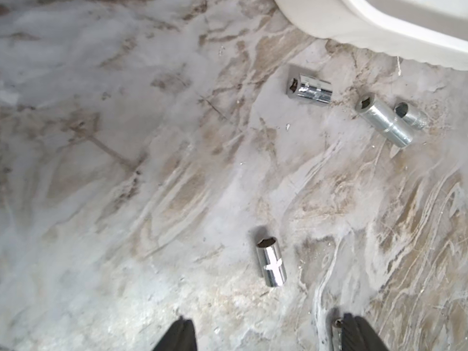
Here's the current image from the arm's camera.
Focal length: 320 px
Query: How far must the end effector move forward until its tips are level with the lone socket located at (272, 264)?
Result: 8 centimetres ahead.
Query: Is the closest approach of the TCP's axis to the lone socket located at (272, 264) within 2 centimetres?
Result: No
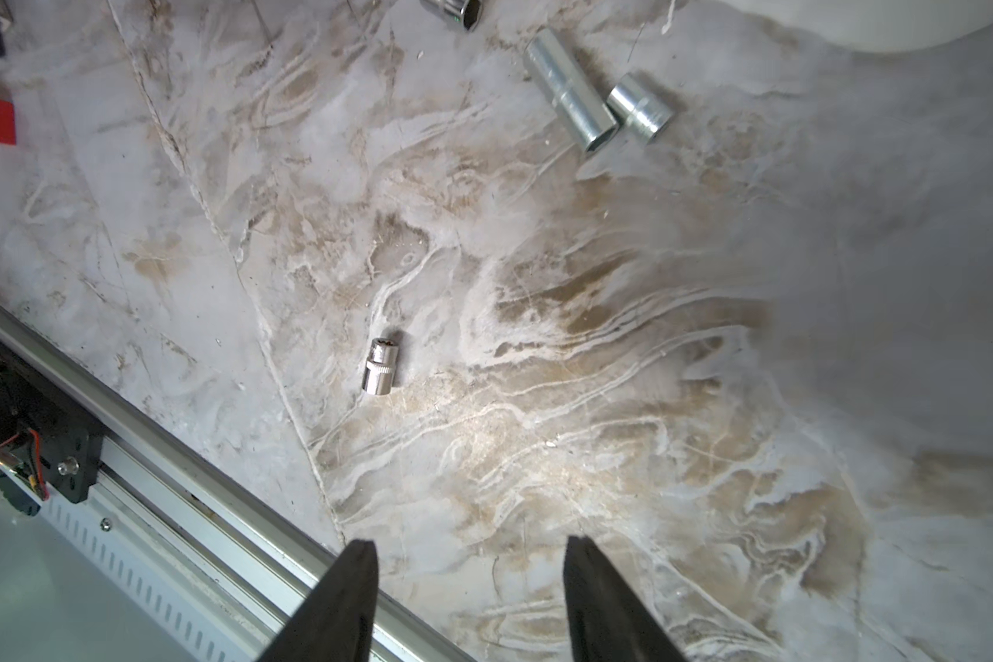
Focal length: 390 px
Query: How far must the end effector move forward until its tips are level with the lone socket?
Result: 11 centimetres ahead.
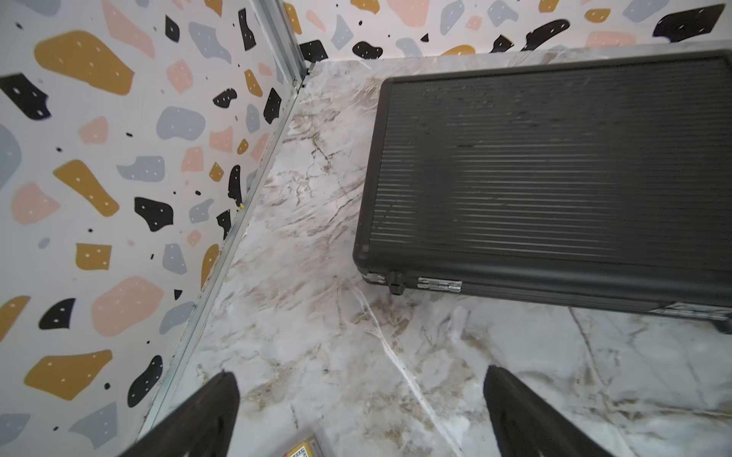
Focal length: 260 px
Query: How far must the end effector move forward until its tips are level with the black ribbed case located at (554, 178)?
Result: 13 centimetres ahead.
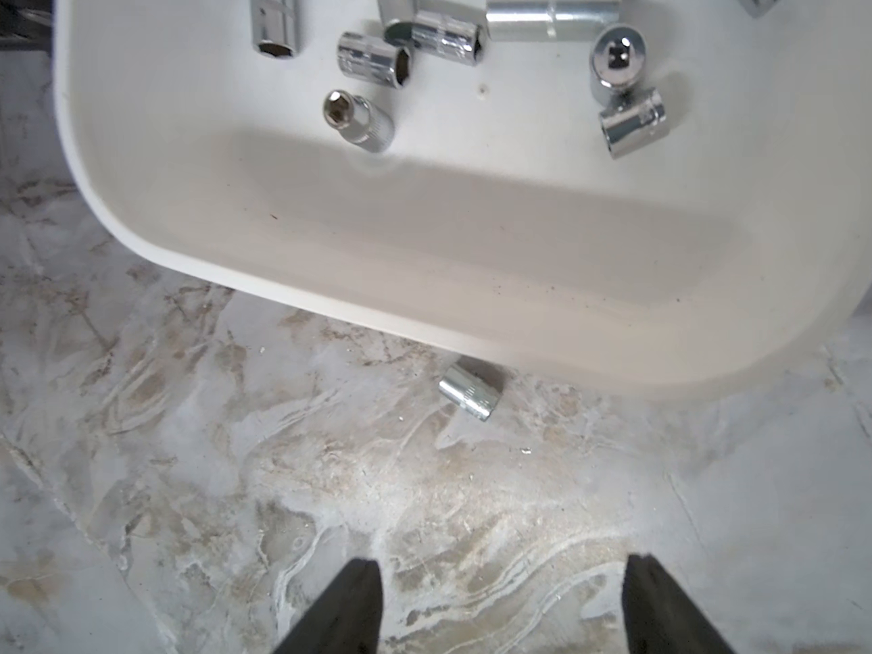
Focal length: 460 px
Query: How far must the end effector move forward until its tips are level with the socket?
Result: 9 centimetres ahead.
